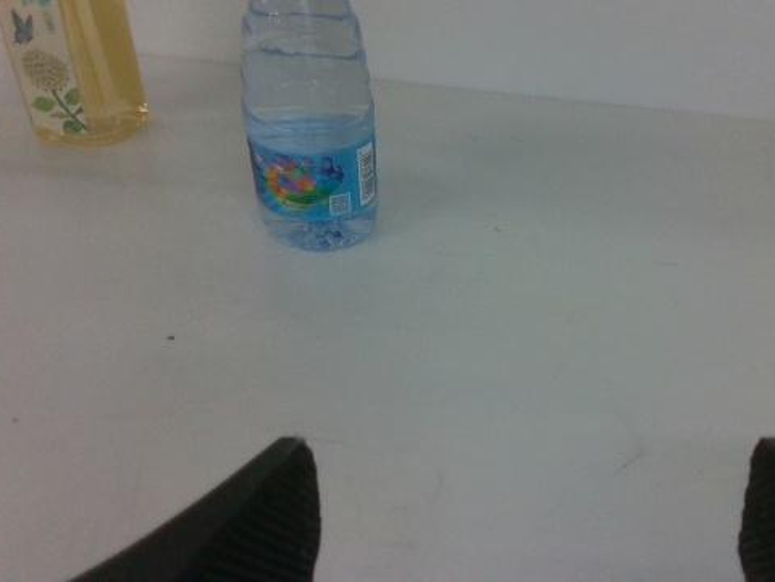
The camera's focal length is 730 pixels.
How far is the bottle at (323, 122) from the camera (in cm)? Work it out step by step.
Real size ≈ 6.3 cm
Edge pixels: (245, 127), (373, 120)
Apparent size = √((373 - 245)² + (127 - 120)²) = 128 px
Distance from the camera = focal length × real size / apparent size = 730 × 6.3 / 128 = 35.9 cm
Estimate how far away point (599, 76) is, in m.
0.597
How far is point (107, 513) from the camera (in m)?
0.263
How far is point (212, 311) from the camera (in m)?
0.357
